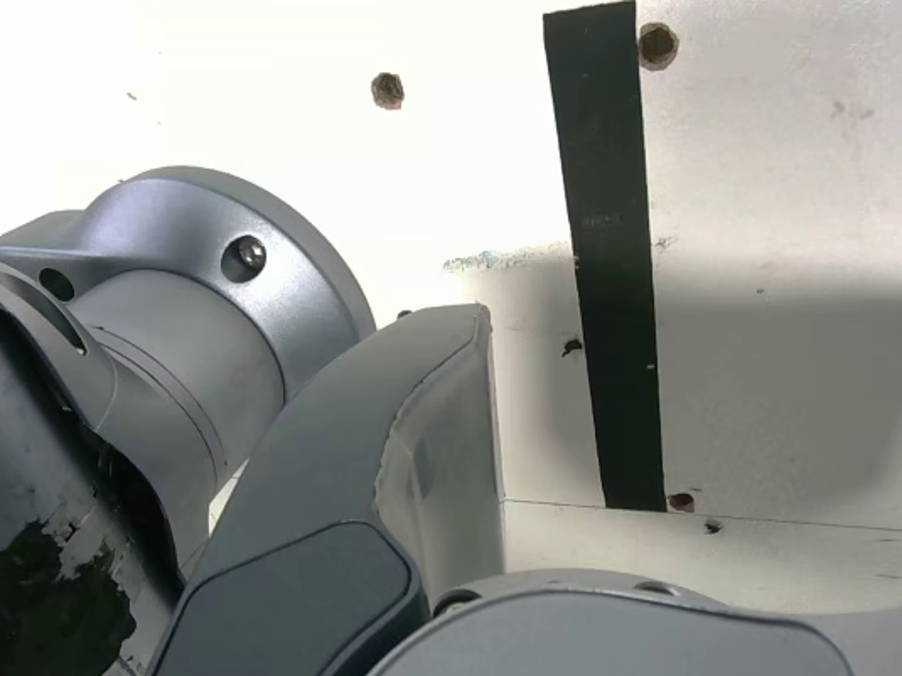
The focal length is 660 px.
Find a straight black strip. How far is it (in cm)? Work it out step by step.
Location: (607, 255)
Endpoints: (576, 260), (652, 254)
Apparent size = √((652 - 576)² + (260 - 254)²) = 76 px
True size ≈ 1.9 cm
Distance from the camera = focal length × true size / apparent size = 660 × 1.9 / 76 = 16.5 cm
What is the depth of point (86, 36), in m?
0.176
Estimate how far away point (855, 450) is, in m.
0.183
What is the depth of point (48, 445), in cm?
12.8
